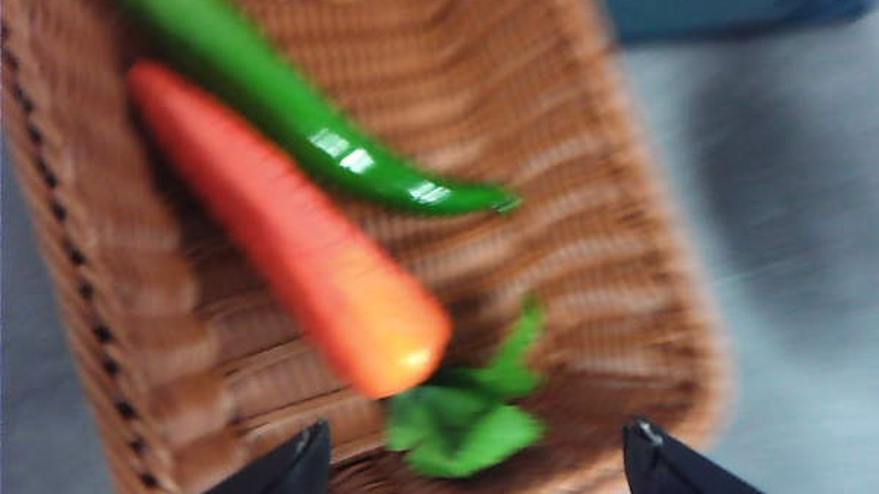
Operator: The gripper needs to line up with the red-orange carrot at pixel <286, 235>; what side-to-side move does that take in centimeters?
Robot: 6.3 cm left, more or less.
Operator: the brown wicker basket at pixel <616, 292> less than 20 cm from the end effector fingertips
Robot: Yep.
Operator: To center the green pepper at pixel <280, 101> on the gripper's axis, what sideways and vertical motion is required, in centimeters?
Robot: It's 6.9 cm left and 5.7 cm up in the gripper's frame.
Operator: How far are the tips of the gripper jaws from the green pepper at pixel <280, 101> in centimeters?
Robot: Close to 15.5 cm.
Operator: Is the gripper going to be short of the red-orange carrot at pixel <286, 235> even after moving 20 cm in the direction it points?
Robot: Nope.
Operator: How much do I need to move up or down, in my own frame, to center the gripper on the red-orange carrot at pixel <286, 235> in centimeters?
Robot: Move 1.7 cm up.
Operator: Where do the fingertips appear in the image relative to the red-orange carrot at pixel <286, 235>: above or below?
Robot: In the image, the fingertips are below the red-orange carrot at pixel <286, 235>.
